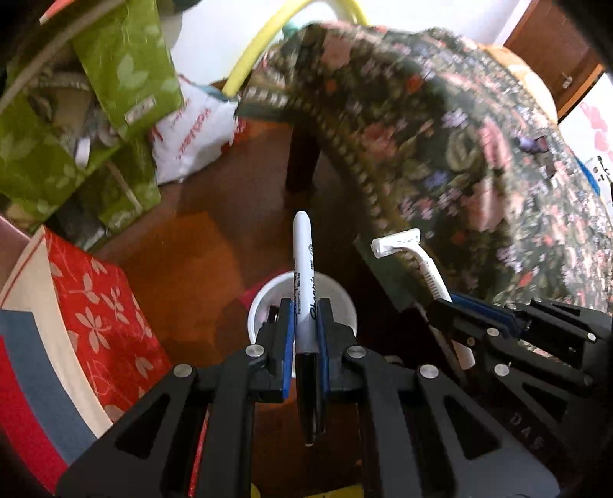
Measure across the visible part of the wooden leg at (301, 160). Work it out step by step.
Actual size: about 6.8 cm
Edges: (288, 159), (316, 162)
Size in pixels = sqrt((316 - 288)^2 + (162 - 159)^2) = 28 px
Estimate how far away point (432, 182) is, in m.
0.218
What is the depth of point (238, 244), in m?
0.608
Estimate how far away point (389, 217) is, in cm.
25.8
